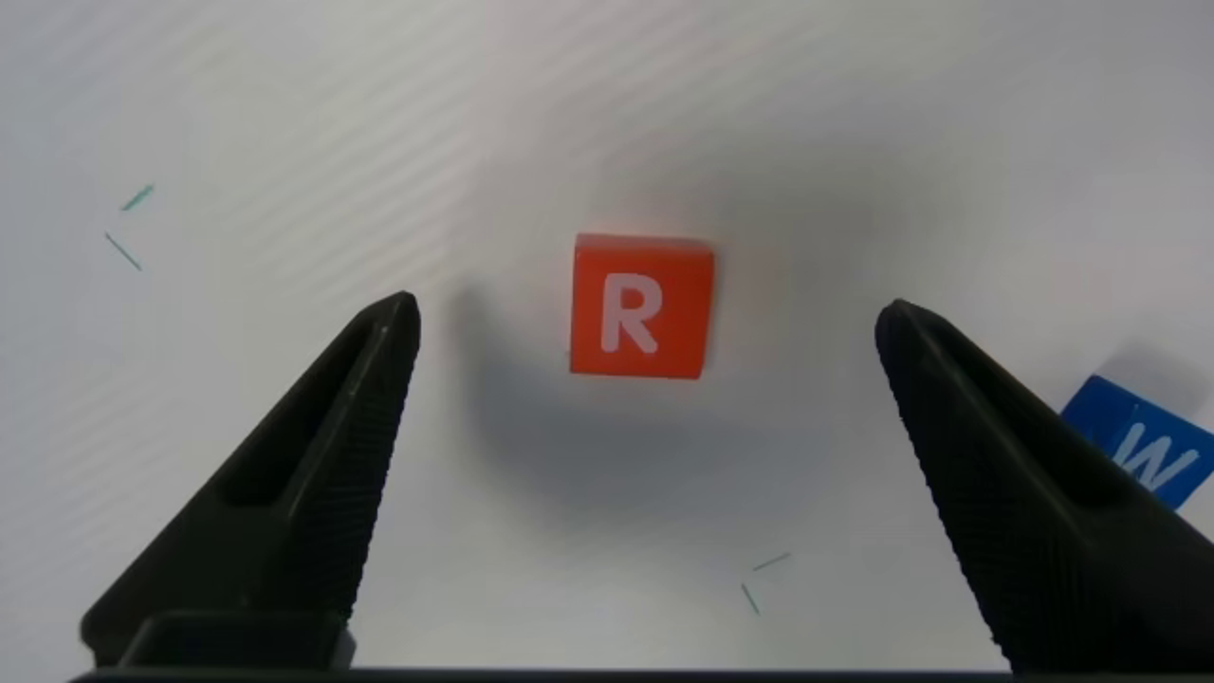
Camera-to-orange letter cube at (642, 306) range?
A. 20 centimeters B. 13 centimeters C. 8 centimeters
B. 13 centimeters

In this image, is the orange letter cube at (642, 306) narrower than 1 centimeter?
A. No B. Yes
A. No

